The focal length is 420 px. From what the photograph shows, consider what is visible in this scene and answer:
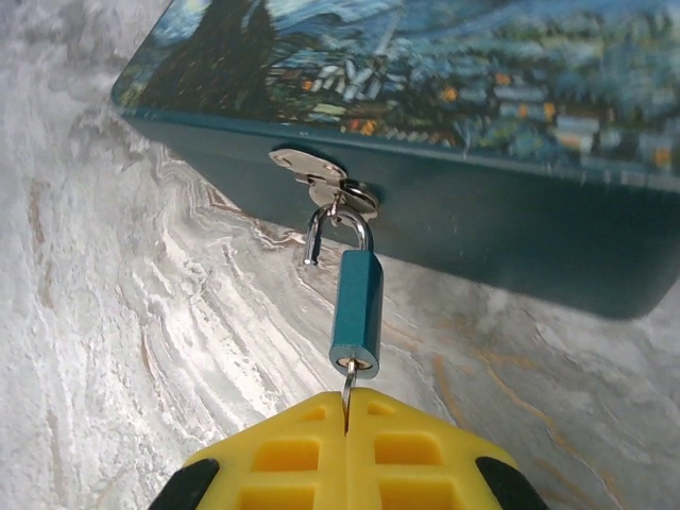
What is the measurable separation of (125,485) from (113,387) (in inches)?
1.69

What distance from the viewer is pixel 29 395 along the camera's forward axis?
0.669 ft

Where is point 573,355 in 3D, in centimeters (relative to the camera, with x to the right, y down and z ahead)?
(6.8, 2.9, 12.1)

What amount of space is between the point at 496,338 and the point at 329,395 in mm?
68

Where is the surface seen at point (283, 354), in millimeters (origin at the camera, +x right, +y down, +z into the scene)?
(-22, 38, 159)

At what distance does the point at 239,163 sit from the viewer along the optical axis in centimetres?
12.8

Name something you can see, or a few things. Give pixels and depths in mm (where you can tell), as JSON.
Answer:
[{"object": "small teal padlock", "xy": [357, 306], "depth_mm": 93}, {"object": "thin dark metal key", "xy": [347, 380]}]

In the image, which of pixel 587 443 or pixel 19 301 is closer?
pixel 587 443

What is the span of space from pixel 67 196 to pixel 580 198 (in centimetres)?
29.6

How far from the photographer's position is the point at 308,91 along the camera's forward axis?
0.331 ft

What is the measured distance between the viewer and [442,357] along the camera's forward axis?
0.135 metres

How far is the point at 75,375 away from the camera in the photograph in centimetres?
19.7

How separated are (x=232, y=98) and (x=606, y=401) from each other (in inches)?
5.19

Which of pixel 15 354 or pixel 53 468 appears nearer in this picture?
pixel 53 468

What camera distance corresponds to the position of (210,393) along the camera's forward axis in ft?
0.538

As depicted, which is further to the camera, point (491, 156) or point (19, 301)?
point (19, 301)

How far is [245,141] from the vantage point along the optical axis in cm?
11.1

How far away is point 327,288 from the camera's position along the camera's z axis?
0.163 meters
